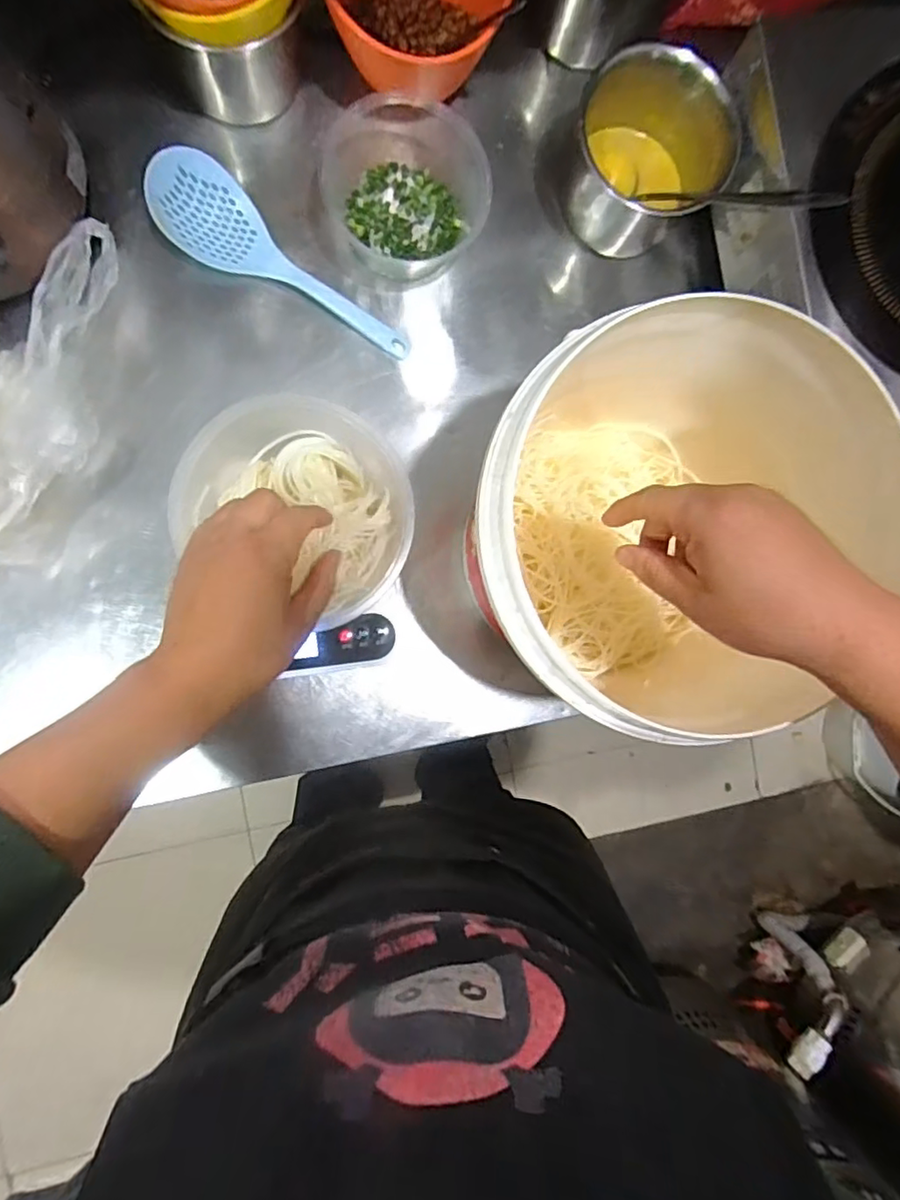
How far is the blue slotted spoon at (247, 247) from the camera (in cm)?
53.3
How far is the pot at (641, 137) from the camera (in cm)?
54.2
